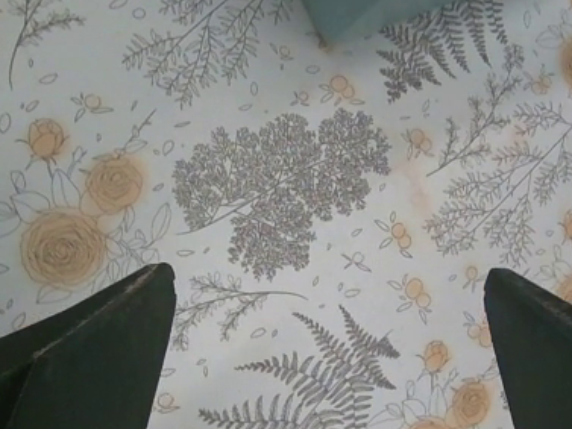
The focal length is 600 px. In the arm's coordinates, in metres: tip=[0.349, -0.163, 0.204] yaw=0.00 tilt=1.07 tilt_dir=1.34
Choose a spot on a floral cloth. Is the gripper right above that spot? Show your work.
Floral cloth: pixel (128, 103)
Spot straight below the gripper: (202, 288)
Offset right in the image ≈ -0.043 m
Offset up in the image ≈ 0.096 m
Image right, in the arm's axes = (cos(yaw), sin(yaw)) = (cos(0.00), sin(0.00)) = (1.000, 0.000)
Image up, in the arm's axes = (-sin(yaw), cos(yaw)) = (0.000, 1.000)
Move = offset right · image right + offset up · image up = -0.043 · (1.000, 0.000) + 0.096 · (0.000, 1.000) = (-0.043, 0.096) m
New position = tip + move = (0.349, -0.163) + (-0.043, 0.096) = (0.306, -0.067) m
Distance to move = √((-0.043)² + 0.096²) = 0.105 m
Lined up (within 0.02 m)? 0.105 ≥ 0.02, so no
